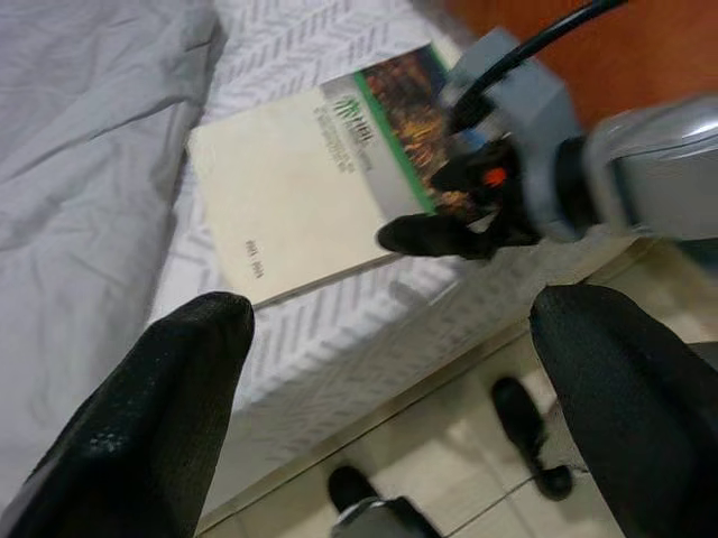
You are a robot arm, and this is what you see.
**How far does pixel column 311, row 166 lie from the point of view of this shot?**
384 millimeters.

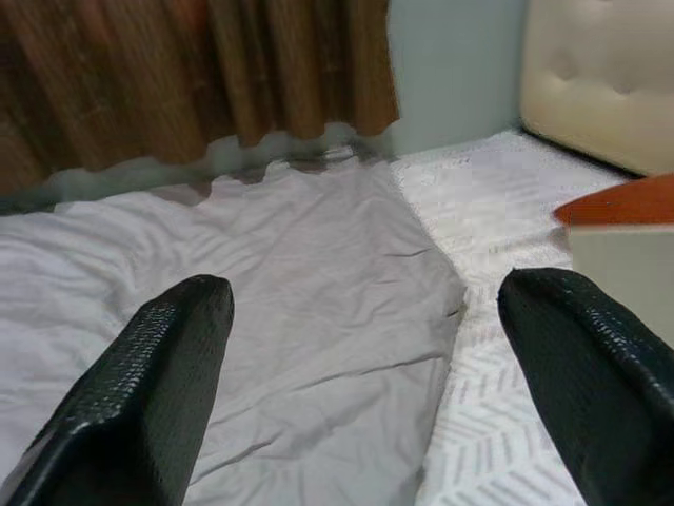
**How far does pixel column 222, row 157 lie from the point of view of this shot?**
978 millimeters.

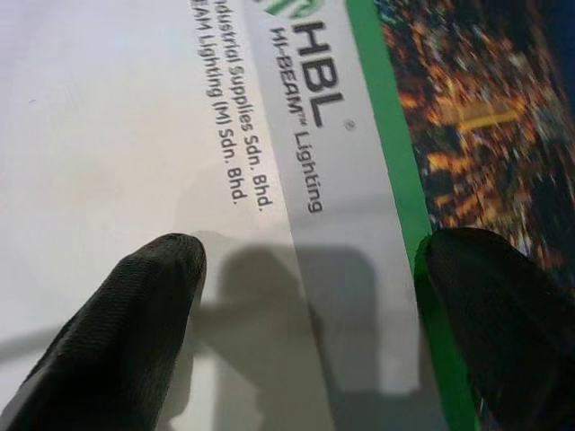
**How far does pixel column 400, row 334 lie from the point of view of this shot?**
109 millimeters.

